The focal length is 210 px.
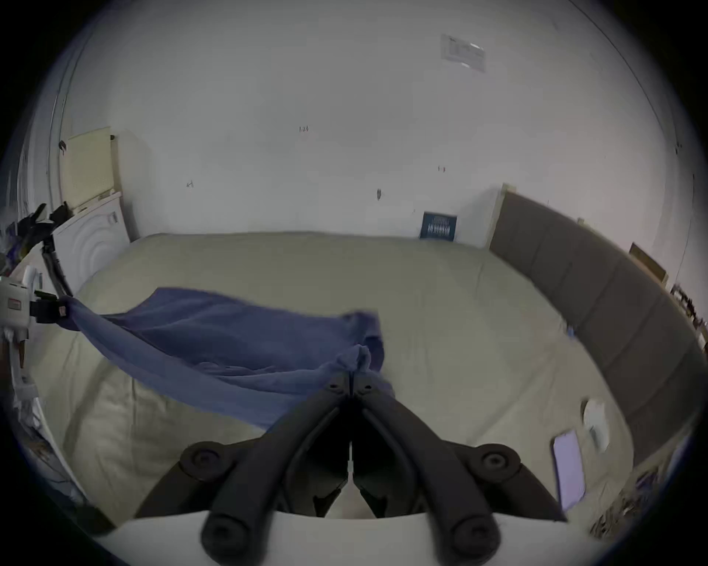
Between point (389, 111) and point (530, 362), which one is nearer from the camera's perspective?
point (530, 362)

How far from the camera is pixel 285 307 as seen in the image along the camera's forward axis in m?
0.48

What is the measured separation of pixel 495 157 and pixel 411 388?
1.04 metres

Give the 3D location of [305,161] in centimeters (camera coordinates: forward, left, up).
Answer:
(78.6, 20.6, 52.2)

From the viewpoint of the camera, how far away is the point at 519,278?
61.4cm

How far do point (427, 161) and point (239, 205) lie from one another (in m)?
0.89

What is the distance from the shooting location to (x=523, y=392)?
28.1cm

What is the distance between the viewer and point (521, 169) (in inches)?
28.68

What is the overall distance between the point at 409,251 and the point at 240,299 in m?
0.62

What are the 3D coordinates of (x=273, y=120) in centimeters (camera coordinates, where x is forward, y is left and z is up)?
(67.5, 34.3, 69.6)

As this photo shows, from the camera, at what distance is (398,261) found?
71.5 centimetres

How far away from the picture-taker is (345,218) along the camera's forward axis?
928 millimetres

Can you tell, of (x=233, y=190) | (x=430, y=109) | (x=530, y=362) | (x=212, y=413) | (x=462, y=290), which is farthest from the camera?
(x=233, y=190)

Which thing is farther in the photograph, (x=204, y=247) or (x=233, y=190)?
(x=233, y=190)

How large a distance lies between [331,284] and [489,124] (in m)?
1.00

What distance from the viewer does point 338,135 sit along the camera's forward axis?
726 mm

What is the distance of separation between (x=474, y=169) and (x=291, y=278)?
3.005 ft

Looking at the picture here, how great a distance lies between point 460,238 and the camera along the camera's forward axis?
3.154 feet

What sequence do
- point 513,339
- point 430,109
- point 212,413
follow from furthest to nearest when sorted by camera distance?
point 430,109 → point 513,339 → point 212,413

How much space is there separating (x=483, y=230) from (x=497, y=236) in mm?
121

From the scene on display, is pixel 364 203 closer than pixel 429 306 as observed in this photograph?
No

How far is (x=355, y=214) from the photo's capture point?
3.015ft

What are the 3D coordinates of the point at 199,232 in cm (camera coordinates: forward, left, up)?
(94.8, 86.6, 28.8)
